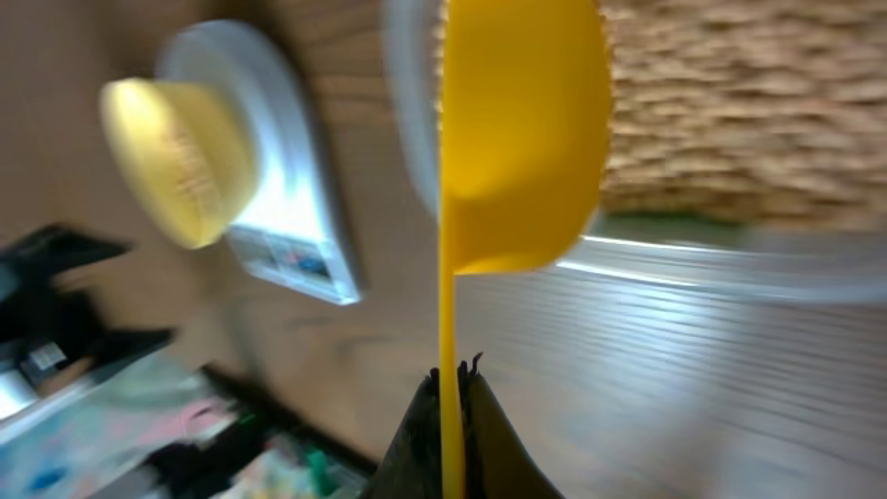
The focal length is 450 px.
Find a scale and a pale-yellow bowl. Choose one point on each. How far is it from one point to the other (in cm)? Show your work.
Scale: at (287, 237), depth ≈ 40.3 cm
Pale-yellow bowl: at (161, 157), depth ≈ 35.2 cm
Gap in the image plane ≈ 10.4 cm
Depth gap = 40.3 − 35.2 = 5.1 cm
Total distance = √(gap in the image plane² + depth gap²) = √(10.4² + 5.1²) = 11.6 cm
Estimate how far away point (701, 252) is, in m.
0.20
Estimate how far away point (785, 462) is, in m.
0.22
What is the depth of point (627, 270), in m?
0.23
